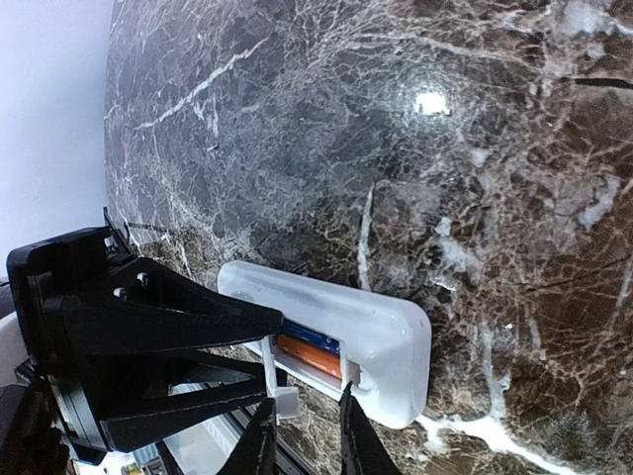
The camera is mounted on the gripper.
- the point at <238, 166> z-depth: 18.4 cm
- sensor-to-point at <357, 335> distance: 10.9 cm
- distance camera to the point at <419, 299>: 11.2 cm
